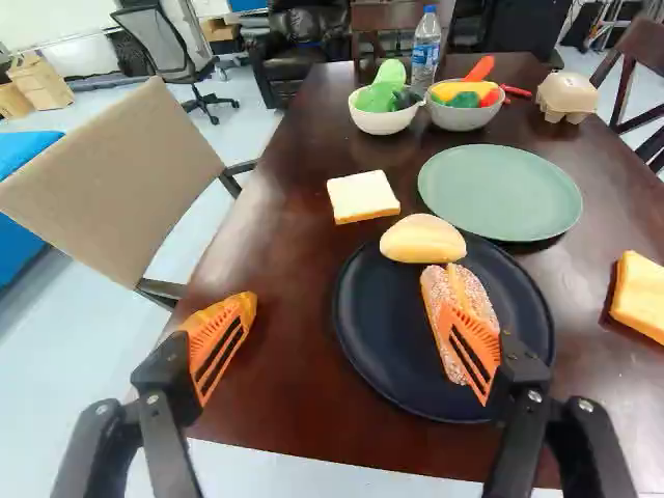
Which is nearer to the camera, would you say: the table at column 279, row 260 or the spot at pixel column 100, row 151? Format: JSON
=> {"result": "table at column 279, row 260"}
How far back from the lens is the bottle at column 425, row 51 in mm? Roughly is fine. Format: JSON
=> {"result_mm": 561}
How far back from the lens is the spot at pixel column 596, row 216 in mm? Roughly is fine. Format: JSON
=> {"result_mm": 385}
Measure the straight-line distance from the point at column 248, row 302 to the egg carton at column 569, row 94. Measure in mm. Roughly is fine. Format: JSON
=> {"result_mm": 759}
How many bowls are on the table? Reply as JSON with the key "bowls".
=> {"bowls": 2}
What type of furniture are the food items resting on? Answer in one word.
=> Table
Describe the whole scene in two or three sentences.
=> A dark wooden table holds bread-like items, a black plate, a green plate, and two bowls filled with colorful, vegetable-like items. A water bottle and an egg carton sit toward the far end, with several chairs around the room. Two orange-tipped gripper arms reach in from the bottom of the view.
